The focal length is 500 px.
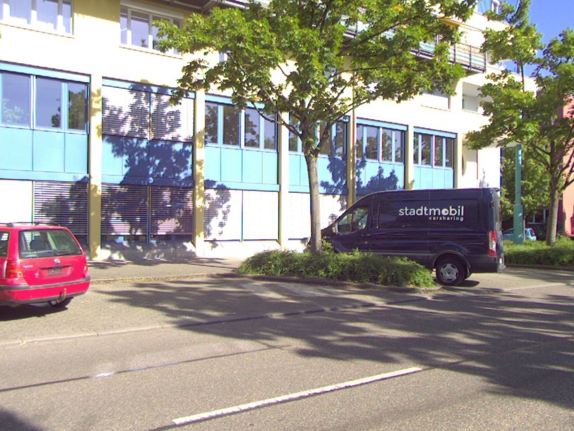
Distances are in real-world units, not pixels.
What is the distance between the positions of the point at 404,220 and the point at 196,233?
8.10 m

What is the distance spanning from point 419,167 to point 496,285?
14518 millimetres

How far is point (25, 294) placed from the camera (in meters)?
7.08

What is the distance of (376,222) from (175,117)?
8561mm

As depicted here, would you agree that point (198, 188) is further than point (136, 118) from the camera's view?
Yes

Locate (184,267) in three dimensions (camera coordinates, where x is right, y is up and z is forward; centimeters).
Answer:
(-288, -141, 1381)

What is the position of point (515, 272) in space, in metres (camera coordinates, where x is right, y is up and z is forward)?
(7.15, -1.72, 16.68)

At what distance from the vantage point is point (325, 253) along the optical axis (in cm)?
1341

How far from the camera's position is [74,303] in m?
8.53

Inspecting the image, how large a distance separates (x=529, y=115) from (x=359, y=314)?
12841 millimetres

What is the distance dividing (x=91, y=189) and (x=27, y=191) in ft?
6.53

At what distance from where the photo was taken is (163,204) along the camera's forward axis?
59.2 feet

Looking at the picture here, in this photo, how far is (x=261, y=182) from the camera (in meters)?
20.6

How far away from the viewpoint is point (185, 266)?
1415cm

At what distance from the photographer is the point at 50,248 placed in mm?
7698

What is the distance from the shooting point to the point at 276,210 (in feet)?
69.5

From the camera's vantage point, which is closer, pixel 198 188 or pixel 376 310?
pixel 376 310

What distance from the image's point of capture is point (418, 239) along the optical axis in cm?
1380

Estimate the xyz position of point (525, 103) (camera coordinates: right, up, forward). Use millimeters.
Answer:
(8792, 4015, 19806)

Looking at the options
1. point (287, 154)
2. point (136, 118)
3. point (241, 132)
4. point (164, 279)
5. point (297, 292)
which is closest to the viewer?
point (297, 292)

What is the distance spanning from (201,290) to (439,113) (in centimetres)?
2083

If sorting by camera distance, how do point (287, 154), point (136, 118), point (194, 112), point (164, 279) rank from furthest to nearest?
point (287, 154) → point (194, 112) → point (136, 118) → point (164, 279)
